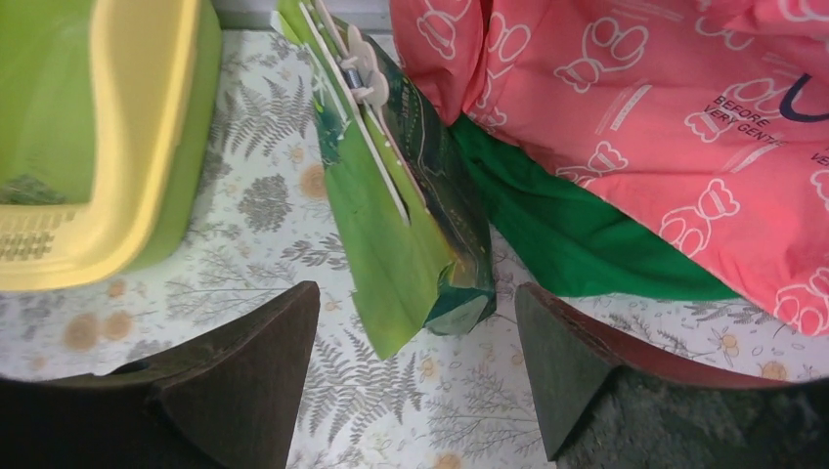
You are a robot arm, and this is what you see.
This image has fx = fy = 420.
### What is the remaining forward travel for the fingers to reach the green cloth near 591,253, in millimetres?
136 mm

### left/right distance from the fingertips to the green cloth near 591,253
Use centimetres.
right 14.6 cm

